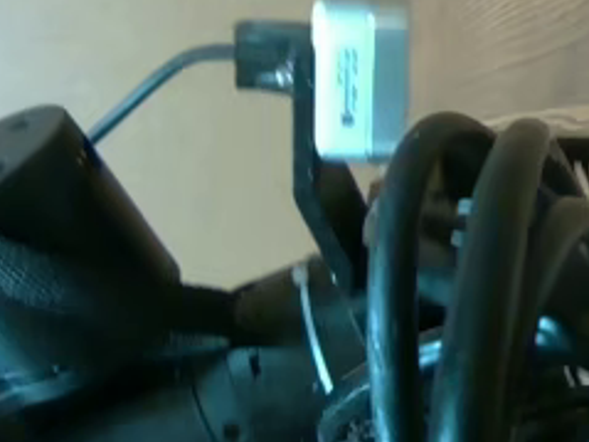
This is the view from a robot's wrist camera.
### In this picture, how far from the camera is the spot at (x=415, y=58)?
84.1 centimetres.

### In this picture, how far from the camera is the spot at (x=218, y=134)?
95.4 centimetres.

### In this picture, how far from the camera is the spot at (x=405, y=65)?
19.8 centimetres.

